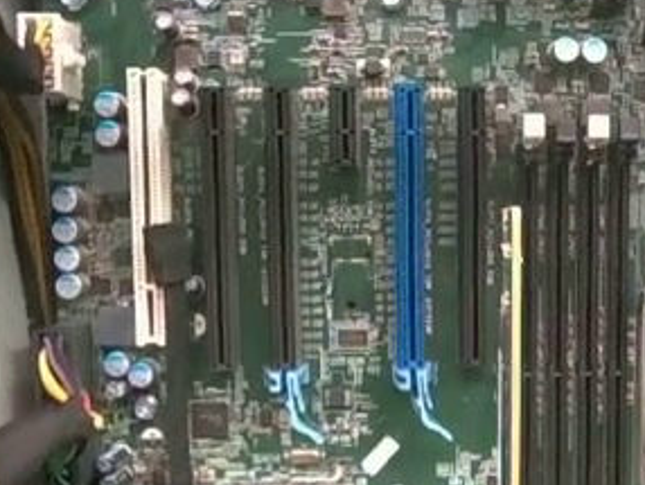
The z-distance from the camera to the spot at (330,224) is 11.6 inches.
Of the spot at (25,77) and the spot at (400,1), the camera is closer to the spot at (25,77).
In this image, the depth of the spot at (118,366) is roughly 11.6 inches.
